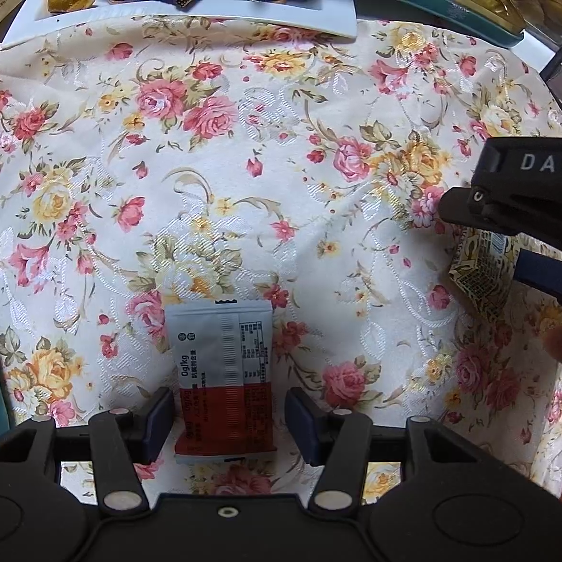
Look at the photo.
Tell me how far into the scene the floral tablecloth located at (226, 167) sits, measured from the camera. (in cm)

Measured from the camera, the floral tablecloth located at (226, 167) is 16.9 cm away.

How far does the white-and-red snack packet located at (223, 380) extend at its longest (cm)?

The object referred to as the white-and-red snack packet located at (223, 380) is roughly 7.2 cm long.

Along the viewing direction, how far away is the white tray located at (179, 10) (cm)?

The range from the camera to the white tray located at (179, 10) is 15.1 cm.

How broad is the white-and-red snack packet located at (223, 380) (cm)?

Measured across, the white-and-red snack packet located at (223, 380) comes to 4.0 cm.

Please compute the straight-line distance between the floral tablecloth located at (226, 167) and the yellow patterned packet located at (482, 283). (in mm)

The floral tablecloth located at (226, 167) and the yellow patterned packet located at (482, 283) sit about 145 mm from each other.

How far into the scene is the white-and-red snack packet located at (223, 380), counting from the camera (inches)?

The camera is separated from the white-and-red snack packet located at (223, 380) by 6.0 in.

